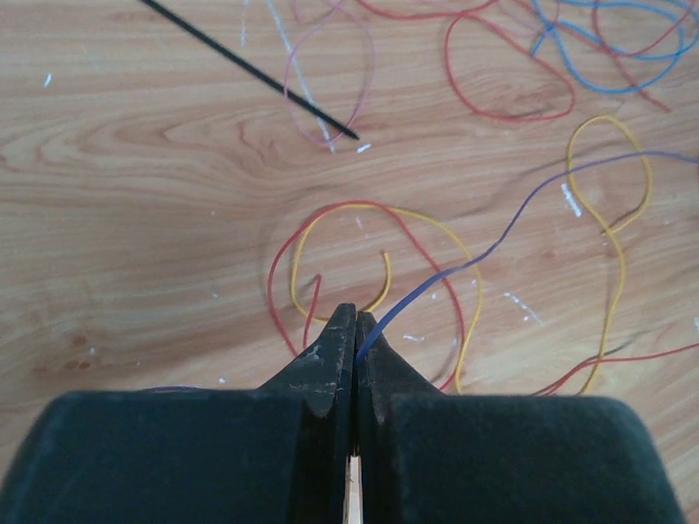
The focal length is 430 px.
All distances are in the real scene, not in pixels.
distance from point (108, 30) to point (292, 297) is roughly 171 mm
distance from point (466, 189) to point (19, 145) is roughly 243 mm
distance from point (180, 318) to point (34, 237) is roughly 75 mm
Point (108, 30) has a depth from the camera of 222 mm.
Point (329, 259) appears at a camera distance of 238 mm.
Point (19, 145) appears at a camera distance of 200 mm.
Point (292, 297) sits 227 mm from the camera.
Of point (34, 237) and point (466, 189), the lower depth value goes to point (34, 237).
